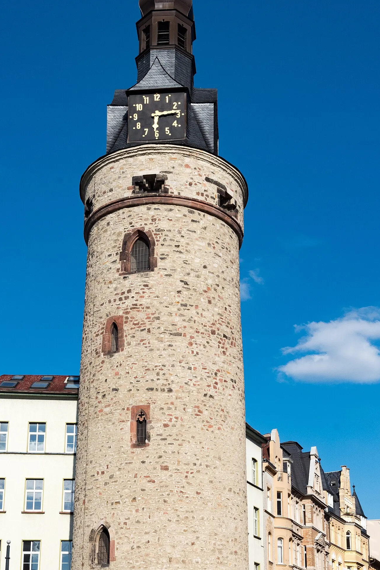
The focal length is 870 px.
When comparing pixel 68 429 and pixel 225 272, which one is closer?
pixel 225 272

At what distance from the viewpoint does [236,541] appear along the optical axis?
2628cm

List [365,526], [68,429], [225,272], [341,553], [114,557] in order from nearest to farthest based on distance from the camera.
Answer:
[114,557] → [225,272] → [68,429] → [341,553] → [365,526]

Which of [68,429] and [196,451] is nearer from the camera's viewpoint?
[196,451]

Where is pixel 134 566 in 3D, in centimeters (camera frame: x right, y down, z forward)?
(-160, 812, 2468)

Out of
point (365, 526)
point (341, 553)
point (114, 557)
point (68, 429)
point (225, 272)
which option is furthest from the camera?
point (365, 526)

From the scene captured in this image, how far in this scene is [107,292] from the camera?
2870cm

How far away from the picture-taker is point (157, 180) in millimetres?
29307

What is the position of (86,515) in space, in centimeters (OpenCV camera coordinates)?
(-316, 705, 2624)

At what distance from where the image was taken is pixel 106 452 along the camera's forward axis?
1039 inches

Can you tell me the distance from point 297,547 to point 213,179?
85.4ft

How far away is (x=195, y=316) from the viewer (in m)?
27.8

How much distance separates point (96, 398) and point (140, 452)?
2.62 meters

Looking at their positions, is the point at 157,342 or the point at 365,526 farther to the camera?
the point at 365,526

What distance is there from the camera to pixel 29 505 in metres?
35.1

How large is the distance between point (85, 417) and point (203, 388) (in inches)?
156

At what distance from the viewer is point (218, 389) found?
27480 millimetres

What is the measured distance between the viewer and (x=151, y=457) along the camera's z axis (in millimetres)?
25760

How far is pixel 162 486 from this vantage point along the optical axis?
83.3ft

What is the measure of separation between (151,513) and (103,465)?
2.27 metres

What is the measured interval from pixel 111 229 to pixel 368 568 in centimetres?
4689

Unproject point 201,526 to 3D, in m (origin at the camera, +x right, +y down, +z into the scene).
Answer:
(0.33, 7.13, 25.32)

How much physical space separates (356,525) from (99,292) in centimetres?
4009
